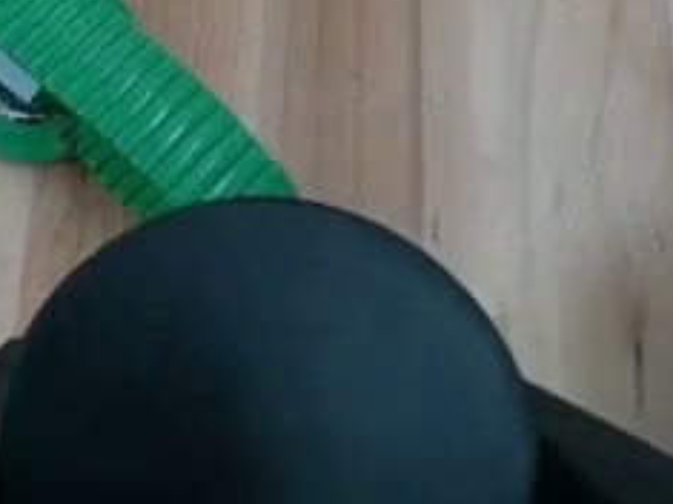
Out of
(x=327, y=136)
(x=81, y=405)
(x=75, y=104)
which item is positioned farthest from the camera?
(x=327, y=136)

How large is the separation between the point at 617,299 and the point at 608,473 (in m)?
0.124

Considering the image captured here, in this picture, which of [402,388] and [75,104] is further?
[75,104]

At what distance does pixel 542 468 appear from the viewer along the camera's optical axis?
0.081 meters

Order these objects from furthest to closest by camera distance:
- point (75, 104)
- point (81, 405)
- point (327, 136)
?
point (327, 136) → point (75, 104) → point (81, 405)

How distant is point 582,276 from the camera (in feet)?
0.646

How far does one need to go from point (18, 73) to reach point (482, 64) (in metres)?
0.096

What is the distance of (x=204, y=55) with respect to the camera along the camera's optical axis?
0.192m

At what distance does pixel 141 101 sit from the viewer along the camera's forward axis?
0.154 metres

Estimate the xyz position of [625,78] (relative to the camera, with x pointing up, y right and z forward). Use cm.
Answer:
(3.7, 5.9, 21.0)

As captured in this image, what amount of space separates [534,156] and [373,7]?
4.5 centimetres

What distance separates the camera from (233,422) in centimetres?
7.5

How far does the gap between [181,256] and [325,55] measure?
0.416ft

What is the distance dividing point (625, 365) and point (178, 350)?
0.137 m

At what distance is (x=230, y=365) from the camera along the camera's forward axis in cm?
7.6

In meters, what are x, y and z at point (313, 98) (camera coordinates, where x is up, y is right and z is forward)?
(0.032, -0.005, 0.194)

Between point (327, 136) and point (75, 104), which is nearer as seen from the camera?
point (75, 104)

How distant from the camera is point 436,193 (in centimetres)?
19.5

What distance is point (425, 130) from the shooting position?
198 millimetres

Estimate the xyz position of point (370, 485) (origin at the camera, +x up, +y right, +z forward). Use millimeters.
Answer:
(-18, 2, 76)

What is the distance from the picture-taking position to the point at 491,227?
19.5 cm

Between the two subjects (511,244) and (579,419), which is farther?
(511,244)

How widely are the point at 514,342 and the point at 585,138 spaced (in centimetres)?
4.6
